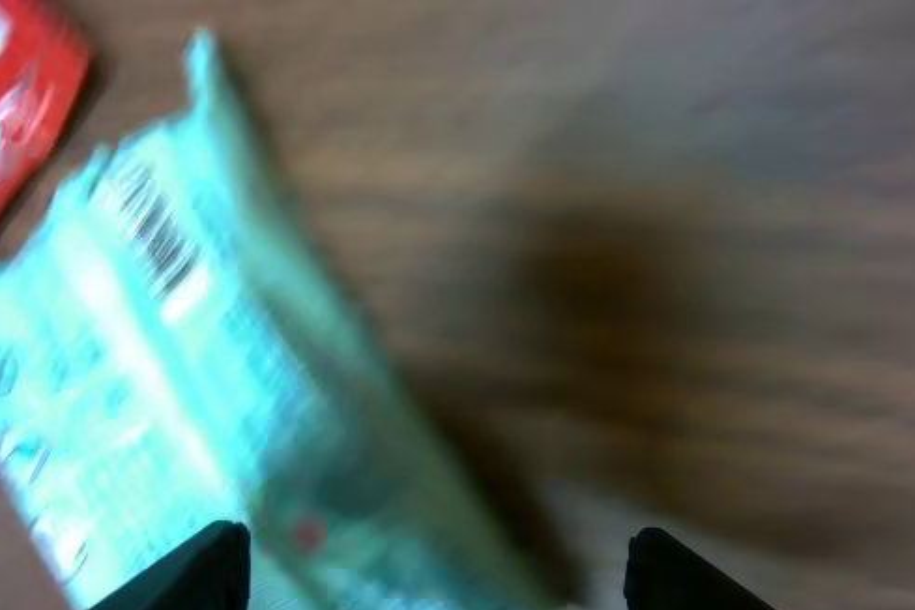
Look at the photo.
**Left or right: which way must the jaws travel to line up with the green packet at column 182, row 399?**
left

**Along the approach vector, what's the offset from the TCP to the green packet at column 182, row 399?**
0.015 metres

